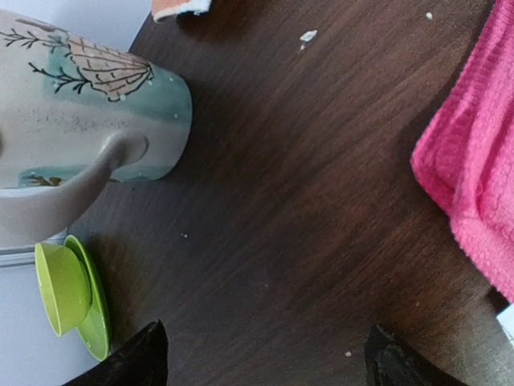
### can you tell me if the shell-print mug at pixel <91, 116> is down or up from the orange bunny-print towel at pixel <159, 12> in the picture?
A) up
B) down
B) down

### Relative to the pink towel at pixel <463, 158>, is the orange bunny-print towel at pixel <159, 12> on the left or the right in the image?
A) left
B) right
A) left

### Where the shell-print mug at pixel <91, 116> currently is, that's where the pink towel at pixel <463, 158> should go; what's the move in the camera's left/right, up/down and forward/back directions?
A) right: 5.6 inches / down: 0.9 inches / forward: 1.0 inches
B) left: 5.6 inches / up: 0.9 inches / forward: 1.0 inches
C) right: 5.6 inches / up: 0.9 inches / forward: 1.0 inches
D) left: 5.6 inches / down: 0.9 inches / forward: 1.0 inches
B) left: 5.6 inches / up: 0.9 inches / forward: 1.0 inches

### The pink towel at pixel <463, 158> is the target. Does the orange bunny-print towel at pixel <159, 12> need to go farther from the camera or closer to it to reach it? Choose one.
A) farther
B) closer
B) closer

